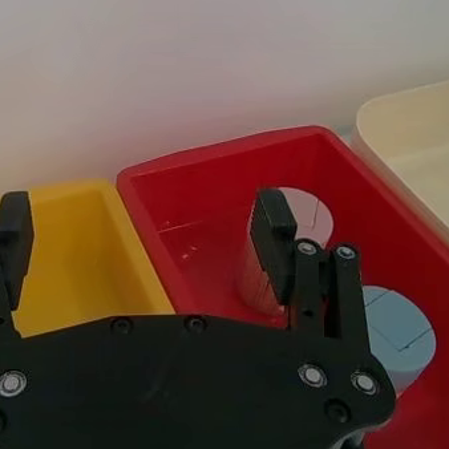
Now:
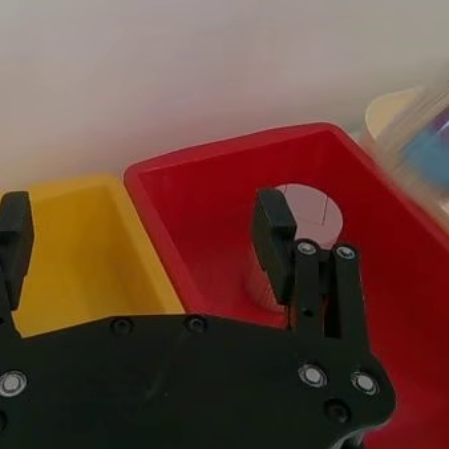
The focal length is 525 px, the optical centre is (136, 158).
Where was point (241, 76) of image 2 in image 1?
[232, 79]
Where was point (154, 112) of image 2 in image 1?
[146, 115]
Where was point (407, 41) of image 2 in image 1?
[397, 44]
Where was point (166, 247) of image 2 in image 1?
[158, 250]
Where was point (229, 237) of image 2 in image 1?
[221, 239]
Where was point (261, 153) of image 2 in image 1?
[252, 156]
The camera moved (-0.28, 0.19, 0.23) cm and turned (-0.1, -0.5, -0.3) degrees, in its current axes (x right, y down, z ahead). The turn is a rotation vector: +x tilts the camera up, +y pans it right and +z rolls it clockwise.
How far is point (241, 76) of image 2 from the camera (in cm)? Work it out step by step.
Match in image 1: (232, 79)
Lens distortion: small
Without the rotation = (232, 79) rotated by (0.1, 0.5, 0.3) degrees = (237, 78)
Parallax in x = 237 − 241 = -4 px, too small to triangulate
Depth ≈ 44.8 cm
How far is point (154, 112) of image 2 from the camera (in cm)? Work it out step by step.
Match in image 1: (146, 115)
Lens distortion: small
Without the rotation = (146, 115) rotated by (0.1, 0.5, 0.3) degrees = (151, 114)
Parallax in x = 151 − 154 = -3 px, too small to triangulate
Depth ≈ 43.9 cm
